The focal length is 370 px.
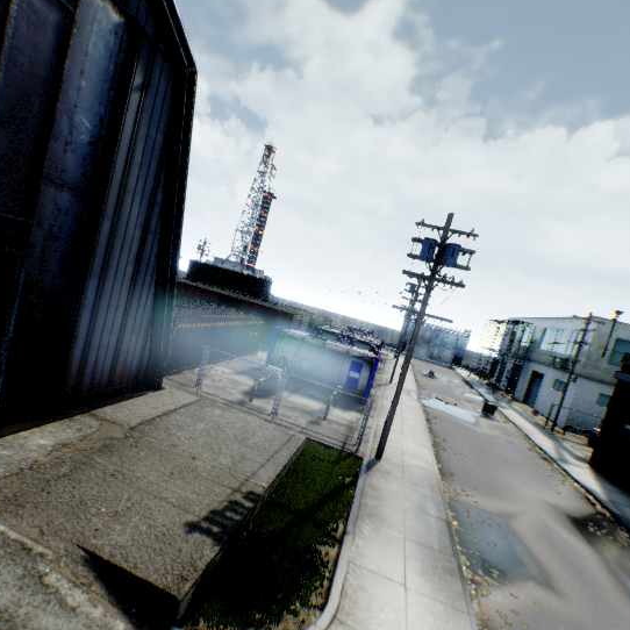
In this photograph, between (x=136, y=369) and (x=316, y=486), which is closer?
(x=316, y=486)

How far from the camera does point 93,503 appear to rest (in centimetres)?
717

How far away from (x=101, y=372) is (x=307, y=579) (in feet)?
27.8

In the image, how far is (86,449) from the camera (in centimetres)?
895

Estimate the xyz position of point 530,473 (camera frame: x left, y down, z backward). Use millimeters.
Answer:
(-10883, 8081, -19004)

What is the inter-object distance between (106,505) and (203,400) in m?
7.28

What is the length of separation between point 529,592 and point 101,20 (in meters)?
17.3

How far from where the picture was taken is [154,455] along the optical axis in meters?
9.56

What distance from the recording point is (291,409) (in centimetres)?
1793

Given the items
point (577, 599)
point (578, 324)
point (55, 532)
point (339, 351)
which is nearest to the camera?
point (55, 532)

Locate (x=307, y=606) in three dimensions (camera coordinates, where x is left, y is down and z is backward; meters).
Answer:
(0.15, 5.60, -6.99)

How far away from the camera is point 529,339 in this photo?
142 ft

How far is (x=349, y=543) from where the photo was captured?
9.03m

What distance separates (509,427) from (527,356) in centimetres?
1914

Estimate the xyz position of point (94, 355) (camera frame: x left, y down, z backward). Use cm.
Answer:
(669, 124, -1103)

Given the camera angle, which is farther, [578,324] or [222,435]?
[578,324]

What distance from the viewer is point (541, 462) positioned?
21.6 m

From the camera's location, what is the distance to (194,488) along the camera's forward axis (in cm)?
860

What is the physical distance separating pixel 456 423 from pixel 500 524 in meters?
13.0

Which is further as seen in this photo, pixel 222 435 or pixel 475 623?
pixel 222 435

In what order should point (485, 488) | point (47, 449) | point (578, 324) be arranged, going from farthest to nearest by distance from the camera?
point (578, 324)
point (485, 488)
point (47, 449)

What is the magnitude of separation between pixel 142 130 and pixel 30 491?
372 inches

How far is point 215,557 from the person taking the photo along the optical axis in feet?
22.5
